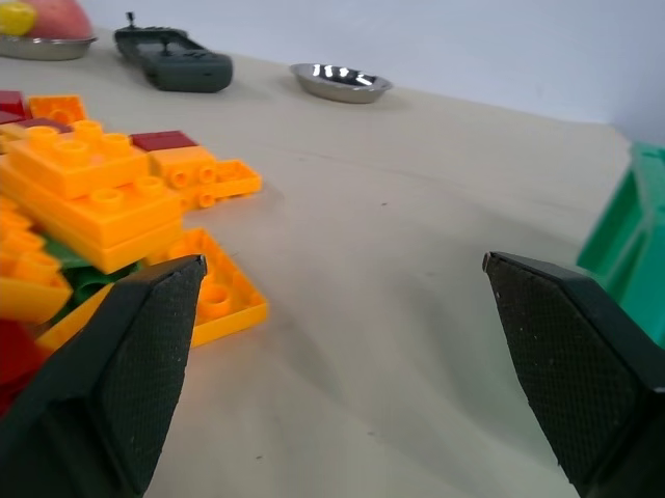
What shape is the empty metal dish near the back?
It is round and shallow, with a wide rim.

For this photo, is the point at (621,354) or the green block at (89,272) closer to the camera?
In the depth comparison of the point at (621,354) and the green block at (89,272), the closer one is the point at (621,354).

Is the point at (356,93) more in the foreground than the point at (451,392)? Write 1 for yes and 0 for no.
0

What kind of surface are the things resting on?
A plain, light beige tabletop

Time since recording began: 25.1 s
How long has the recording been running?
25.1 seconds

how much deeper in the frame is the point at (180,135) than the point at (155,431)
The offset in depth of the point at (180,135) relative to the point at (155,431) is 0.181m.

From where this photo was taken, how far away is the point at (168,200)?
The point at (168,200) sits 0.161m from the camera.

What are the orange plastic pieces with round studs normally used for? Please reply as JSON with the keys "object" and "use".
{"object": "toy building blocks", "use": "snapping together to build things in play"}

